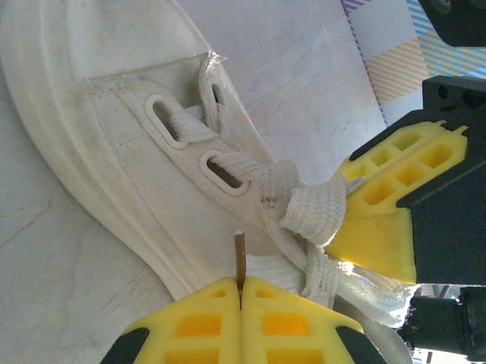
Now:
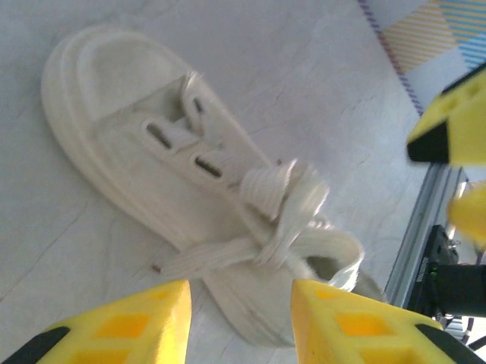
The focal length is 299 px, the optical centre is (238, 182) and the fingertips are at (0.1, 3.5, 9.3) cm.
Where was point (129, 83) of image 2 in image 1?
[139, 40]
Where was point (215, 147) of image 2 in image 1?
[234, 148]
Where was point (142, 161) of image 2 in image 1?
[139, 149]
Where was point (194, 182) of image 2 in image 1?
[202, 190]
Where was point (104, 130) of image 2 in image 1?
[94, 95]
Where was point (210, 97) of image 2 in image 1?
[229, 88]
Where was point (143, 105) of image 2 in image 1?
[152, 76]
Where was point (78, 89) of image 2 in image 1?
[65, 28]
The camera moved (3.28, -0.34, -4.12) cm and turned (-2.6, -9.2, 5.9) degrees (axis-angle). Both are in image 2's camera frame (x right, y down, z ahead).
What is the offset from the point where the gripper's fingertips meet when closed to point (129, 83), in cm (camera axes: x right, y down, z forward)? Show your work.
In image 1: (139, 40)
Lens distortion: small
Without the rotation = (139, 40) rotated by (2.6, 9.2, -5.9) degrees = (174, 38)
Parallax in x = 174 - 129 = 45 px
Pixels from centre = 174 - 238 = -64 px
Depth = (focal length * move right - pixels from centre * move ahead) / parallax = (299 * 3.28 - (-64) * (-4.12)) / 45 = (980.72 - 263.68) / 45 = 717.04 / 45 = 15.9 cm
Right of the camera = (x - centre x) * depth / focal length = (129 - 238) * 15.9 / 299 = -5.8 cm
Down from the camera = (y - centre y) * depth / focal length = (83 - 182) * 15.9 / 299 = -5.3 cm
From the fingertips = (right, down, depth) - fingertips = (-5.8, -5.3, 15.9) - (0.1, 3.5, 9.3) = (-5.9, -8.8, 6.6) cm
Between the fingers? no
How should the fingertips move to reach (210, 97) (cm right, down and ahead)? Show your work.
In image 1: (229, 88)
Lens distortion: small
Without the rotation = (229, 88) rotated by (2.6, 9.2, -5.9) degrees = (267, 71)
Parallax in x = 267 - 210 = 57 px
Pixels from centre = 267 - 238 = 29 px
Depth = (focal length * move right - pixels from centre * move ahead) / parallax = (299 * 3.28 - 29 * (-4.12)) / 57 = (980.72 - (-119.48)) / 57 = 1100.2 / 57 = 19.3 cm
Right of the camera = (x - centre x) * depth / focal length = (210 - 238) * 19.3 / 299 = -1.8 cm
Down from the camera = (y - centre y) * depth / focal length = (97 - 182) * 19.3 / 299 = -5.5 cm
From the fingertips = (right, down, depth) - fingertips = (-1.8, -5.5, 19.3) - (0.1, 3.5, 9.3) = (-1.9, -9.0, 10.0) cm
Between the fingers? no
